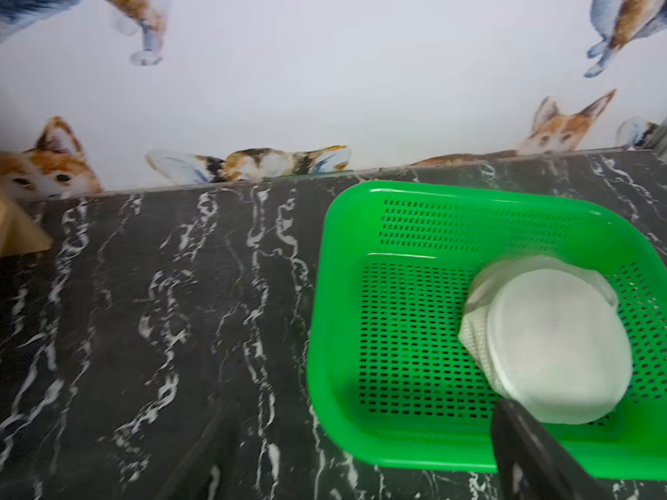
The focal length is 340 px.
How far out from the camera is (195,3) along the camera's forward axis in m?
0.348

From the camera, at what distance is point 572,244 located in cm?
41.9

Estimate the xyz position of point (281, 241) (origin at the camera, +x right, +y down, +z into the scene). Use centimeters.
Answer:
(-6.7, -1.3, 46.9)

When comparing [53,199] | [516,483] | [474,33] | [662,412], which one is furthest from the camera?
[53,199]

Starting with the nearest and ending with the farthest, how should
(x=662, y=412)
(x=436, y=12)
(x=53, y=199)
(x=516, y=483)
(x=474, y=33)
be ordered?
(x=516, y=483), (x=662, y=412), (x=436, y=12), (x=474, y=33), (x=53, y=199)

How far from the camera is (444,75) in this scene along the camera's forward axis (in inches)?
18.06

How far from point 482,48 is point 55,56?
50.1 centimetres

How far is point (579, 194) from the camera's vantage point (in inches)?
21.07

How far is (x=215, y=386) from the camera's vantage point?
37.2 cm

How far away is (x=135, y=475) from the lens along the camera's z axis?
13.09 inches

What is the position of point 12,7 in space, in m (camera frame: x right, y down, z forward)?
(-0.293, -0.211, 0.332)

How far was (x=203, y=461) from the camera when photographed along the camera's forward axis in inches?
2.96

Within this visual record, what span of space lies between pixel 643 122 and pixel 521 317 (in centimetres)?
56.0

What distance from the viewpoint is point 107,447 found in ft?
1.129

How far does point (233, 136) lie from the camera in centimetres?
48.1

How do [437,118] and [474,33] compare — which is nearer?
[474,33]

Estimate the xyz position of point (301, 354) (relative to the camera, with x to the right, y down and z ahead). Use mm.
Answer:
(-33, 107, 389)

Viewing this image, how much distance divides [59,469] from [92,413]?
0.140ft

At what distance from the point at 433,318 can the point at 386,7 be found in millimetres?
350

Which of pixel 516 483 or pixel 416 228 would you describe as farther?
pixel 416 228

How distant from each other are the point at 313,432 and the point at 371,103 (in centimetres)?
39.3

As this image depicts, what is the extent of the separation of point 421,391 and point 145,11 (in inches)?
18.22
